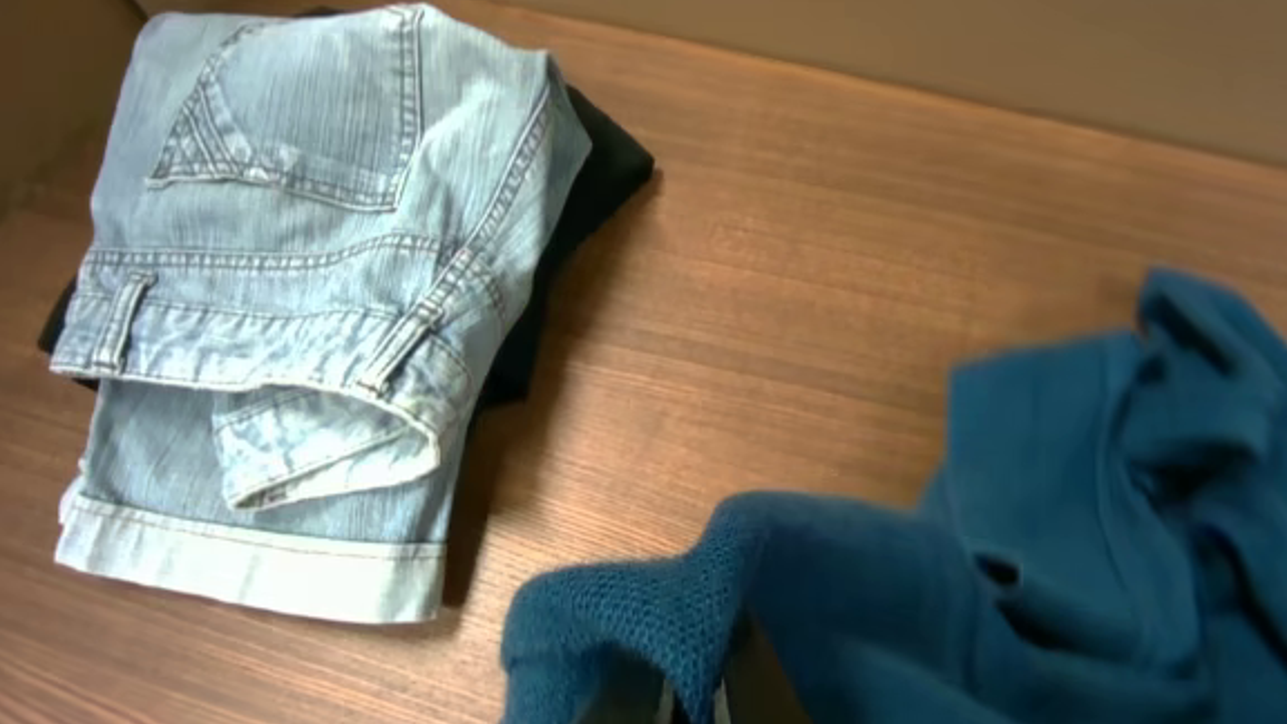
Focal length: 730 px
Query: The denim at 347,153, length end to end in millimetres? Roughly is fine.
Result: 297
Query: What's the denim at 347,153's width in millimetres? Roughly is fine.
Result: 211
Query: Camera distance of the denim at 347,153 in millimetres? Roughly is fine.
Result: 361
